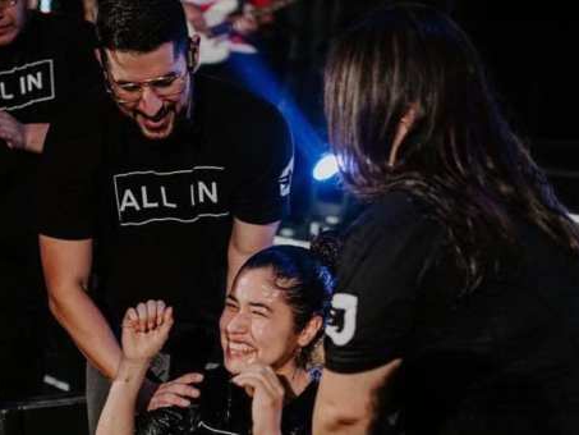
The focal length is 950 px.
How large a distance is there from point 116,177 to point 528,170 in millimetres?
1156

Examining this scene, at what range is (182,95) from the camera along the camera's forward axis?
2.38m

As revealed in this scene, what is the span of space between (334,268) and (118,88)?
2.31 feet

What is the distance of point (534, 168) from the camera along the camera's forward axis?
5.74ft

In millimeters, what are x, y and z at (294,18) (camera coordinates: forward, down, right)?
(6629, -1386, 35)

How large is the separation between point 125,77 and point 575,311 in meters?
1.21

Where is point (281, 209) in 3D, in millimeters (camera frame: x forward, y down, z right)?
(2675, -23, -22)

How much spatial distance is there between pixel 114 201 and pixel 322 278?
61cm

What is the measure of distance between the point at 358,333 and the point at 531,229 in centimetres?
35

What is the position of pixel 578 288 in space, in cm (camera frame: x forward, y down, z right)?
(166, 12, 50)

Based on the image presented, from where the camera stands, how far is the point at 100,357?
2452 mm

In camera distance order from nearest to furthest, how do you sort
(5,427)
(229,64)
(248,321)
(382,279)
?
(382,279)
(248,321)
(5,427)
(229,64)

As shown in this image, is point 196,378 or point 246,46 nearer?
point 196,378

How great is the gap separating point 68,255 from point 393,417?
1.10 meters

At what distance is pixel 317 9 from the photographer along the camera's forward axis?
6.38m

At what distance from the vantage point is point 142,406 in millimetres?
2346

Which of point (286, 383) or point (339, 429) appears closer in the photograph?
point (339, 429)

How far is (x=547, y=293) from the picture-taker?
1.61 metres

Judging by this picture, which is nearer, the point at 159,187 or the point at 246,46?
the point at 159,187

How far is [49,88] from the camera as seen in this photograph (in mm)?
3109

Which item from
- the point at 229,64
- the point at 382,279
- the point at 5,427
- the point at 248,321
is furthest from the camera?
the point at 229,64

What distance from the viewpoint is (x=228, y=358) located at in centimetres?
225

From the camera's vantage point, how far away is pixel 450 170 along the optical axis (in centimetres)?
162
